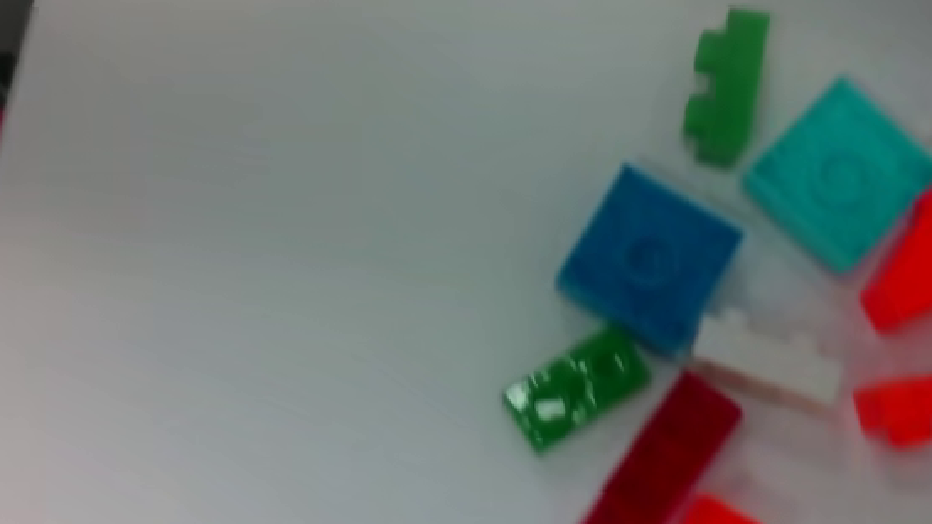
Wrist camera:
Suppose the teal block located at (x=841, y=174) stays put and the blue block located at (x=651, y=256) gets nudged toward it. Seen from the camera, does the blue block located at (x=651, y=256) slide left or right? Right
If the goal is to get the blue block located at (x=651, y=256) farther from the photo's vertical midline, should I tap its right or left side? Left
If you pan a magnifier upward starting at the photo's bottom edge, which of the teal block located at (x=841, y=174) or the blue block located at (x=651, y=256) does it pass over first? The blue block
